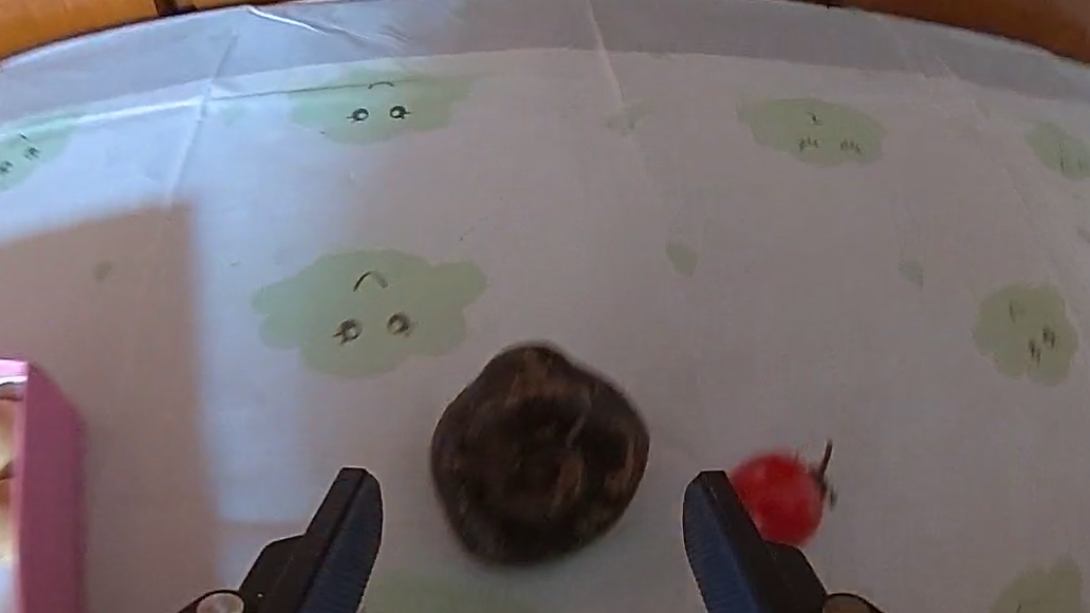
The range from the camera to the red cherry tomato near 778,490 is 139 millimeters.
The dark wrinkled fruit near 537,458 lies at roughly 132 millimeters from the camera.
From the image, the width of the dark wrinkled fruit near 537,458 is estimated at 47 millimeters.
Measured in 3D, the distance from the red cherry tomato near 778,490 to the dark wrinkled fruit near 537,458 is 57 millimeters.
